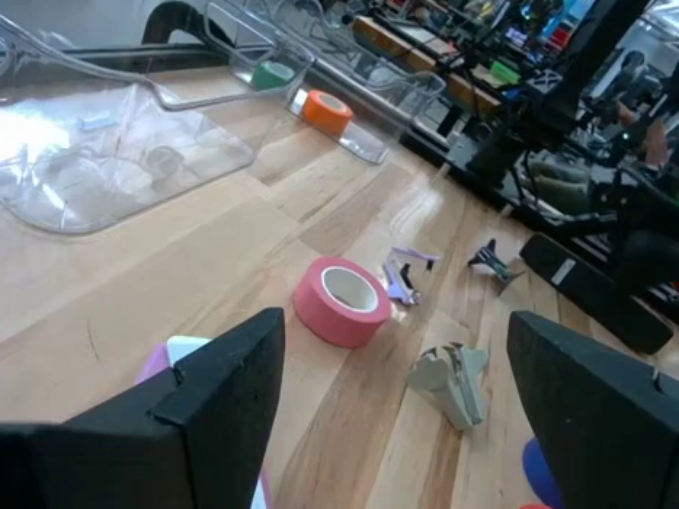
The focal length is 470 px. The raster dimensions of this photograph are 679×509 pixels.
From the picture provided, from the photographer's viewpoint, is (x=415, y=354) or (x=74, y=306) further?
(x=415, y=354)

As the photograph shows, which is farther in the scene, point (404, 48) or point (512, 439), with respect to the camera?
point (404, 48)

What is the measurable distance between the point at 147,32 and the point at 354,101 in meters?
0.312

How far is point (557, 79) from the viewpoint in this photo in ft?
1.995

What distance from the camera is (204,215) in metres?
0.351

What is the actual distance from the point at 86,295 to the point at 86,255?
3.2 cm

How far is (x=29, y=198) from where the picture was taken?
0.287 metres

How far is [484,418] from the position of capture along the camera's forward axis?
1.050 feet

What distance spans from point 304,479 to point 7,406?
13.2cm

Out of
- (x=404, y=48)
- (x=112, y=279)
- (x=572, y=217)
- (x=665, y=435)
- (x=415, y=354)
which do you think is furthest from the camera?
(x=404, y=48)

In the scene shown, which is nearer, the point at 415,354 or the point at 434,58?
the point at 415,354

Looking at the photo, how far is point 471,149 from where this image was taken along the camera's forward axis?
0.751 metres

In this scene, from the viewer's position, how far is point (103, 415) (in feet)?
0.202

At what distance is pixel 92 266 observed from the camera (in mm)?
269

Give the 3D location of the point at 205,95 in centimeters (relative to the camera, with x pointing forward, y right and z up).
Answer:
(51.5, -14.4, 17.3)

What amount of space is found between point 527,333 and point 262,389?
0.054 metres

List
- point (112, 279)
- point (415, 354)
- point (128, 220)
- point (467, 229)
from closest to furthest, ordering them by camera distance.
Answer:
point (112, 279) < point (128, 220) < point (415, 354) < point (467, 229)

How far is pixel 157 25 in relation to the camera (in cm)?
56.2

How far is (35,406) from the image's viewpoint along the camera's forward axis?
0.655 feet

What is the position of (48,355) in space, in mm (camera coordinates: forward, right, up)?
(219, -133, -46)

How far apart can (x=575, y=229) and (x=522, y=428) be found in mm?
463

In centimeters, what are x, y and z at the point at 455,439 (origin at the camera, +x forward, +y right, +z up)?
(29.1, 7.3, -11.6)

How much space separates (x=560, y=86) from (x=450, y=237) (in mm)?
268
